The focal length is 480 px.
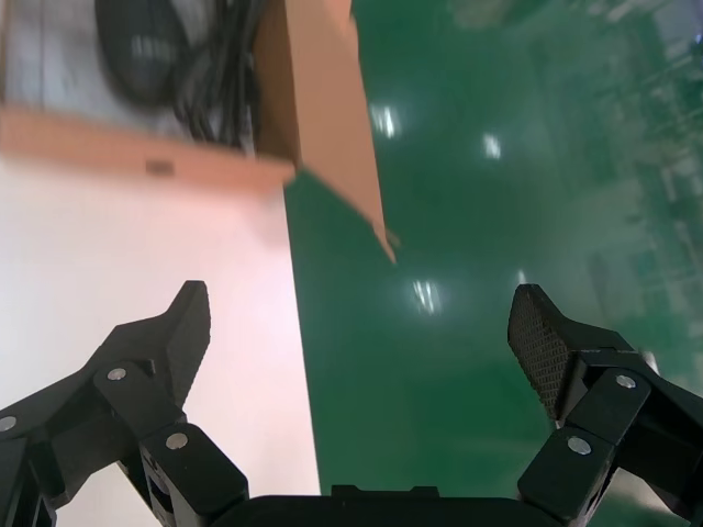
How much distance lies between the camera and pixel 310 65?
38.8 cm

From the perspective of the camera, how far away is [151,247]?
0.30m

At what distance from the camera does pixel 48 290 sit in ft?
0.87

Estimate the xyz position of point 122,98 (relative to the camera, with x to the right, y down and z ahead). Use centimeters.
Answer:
(-15.3, -11.0, 31.4)

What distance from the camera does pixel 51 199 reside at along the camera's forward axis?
0.908 ft

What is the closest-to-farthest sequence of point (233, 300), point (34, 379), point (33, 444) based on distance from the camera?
point (33, 444) < point (34, 379) < point (233, 300)

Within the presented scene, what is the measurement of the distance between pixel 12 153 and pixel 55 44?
81 mm

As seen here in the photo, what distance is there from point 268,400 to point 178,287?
0.326 feet

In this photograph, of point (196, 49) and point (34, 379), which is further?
point (196, 49)

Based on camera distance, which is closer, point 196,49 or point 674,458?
point 674,458

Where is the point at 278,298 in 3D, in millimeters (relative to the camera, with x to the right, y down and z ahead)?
(-54, 26, 351)

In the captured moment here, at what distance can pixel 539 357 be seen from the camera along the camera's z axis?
0.443 ft

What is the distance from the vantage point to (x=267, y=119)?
371mm

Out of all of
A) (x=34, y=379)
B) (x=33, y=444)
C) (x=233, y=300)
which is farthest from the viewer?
(x=233, y=300)

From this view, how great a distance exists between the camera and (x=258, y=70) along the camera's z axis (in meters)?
0.38

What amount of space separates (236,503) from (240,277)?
0.896ft

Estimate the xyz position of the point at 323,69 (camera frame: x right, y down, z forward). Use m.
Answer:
(-0.024, -0.163, 0.404)

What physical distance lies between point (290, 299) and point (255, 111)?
14.7 centimetres

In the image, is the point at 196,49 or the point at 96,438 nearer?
the point at 96,438

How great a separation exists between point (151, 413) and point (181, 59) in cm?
32.0

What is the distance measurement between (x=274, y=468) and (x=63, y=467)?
0.832ft

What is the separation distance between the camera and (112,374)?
9.6 cm

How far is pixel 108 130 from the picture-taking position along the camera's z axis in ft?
0.86
